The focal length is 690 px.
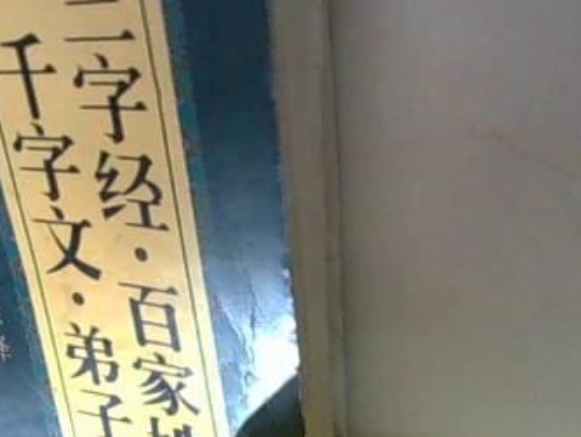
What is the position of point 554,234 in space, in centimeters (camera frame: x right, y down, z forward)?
(2.9, 0.2, 7.6)

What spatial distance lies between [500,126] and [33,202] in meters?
0.06

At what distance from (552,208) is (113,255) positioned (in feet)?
0.18

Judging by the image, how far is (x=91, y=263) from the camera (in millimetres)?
93

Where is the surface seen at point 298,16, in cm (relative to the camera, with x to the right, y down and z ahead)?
(0.1, -2.1, 7.3)

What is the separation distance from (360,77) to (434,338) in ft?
0.11

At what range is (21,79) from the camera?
0.09 m

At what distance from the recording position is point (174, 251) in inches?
3.48

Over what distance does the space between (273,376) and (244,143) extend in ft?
0.10

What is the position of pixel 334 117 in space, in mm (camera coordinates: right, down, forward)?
(5, -11, 78)

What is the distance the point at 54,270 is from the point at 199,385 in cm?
2.6

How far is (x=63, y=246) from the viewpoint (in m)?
0.09

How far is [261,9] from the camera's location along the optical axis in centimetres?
7.4

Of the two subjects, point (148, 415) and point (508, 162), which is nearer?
point (508, 162)

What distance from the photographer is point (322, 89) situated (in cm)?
7.6

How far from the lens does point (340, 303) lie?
86 mm

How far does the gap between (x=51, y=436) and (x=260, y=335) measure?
0.04m

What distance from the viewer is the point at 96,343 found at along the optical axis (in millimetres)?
98

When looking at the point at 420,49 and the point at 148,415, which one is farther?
the point at 148,415

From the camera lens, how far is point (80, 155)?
0.09m
